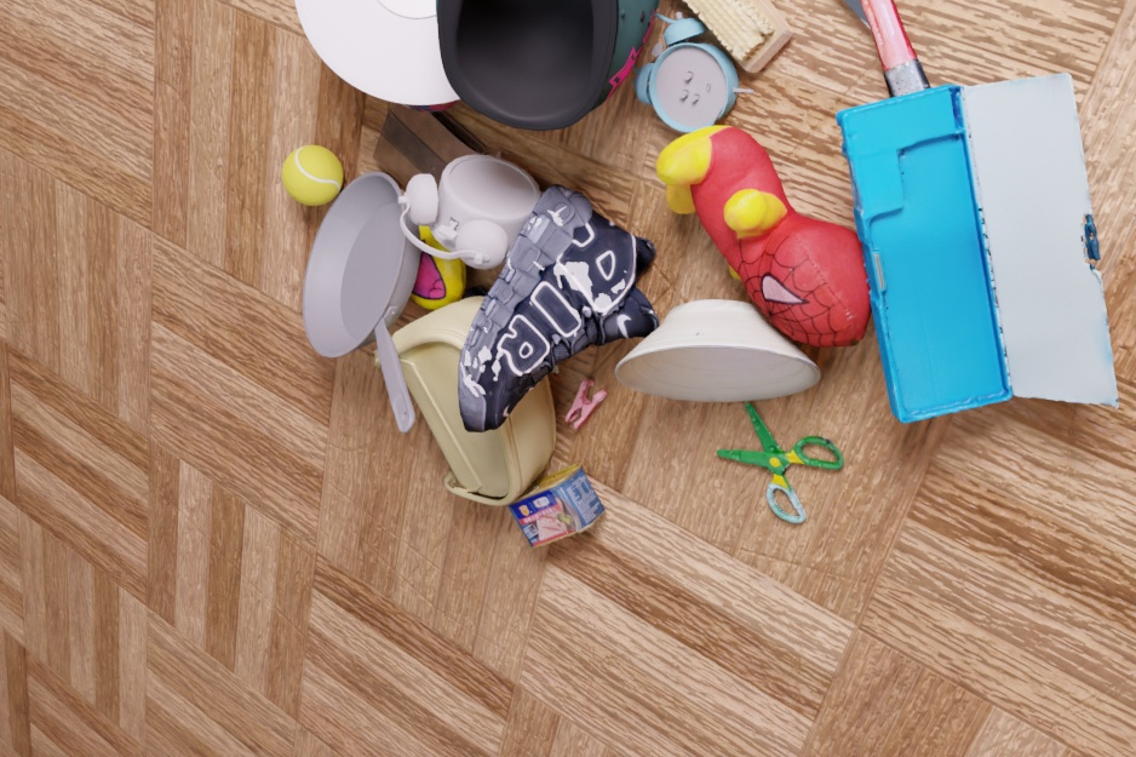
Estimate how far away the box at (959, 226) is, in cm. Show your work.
Edges: (950, 85), (1001, 402)
Physical size parallel to the image plane: about 23.7 cm
Size in the image = sqrt((1001 - 950)^2 + (402 - 85)^2) = 321 px
Focal length: about 1110 px
Distance = focal length * physical size / size in the image = 1110 * 23.7 / 321 = 82.0 cm
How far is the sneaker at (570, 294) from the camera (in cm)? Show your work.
Edges: (600, 213), (468, 431)
Physical size parallel to the image plane: about 23.0 cm
Size in the image = sqrt((600 - 468)^2 + (431 - 213)^2) = 255 px
Distance = focal length * physical size / size in the image = 1110 * 23.0 / 255 = 100.1 cm
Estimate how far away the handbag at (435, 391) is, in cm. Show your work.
Edges: (447, 305), (521, 496)
Physical size parallel to the image plane: about 21.3 cm
Size in the image = sqrt((521 - 447)^2 + (496 - 305)^2) = 205 px
Distance = focal length * physical size / size in the image = 1110 * 21.3 / 205 = 115.3 cm
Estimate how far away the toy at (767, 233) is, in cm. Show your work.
Edges: (685, 134), (861, 340)
Physical size parallel to the image plane: about 22.1 cm
Size in the image = sqrt((861 - 685)^2 + (340 - 134)^2) = 271 px
Distance = focal length * physical size / size in the image = 1110 * 22.1 / 271 = 90.5 cm
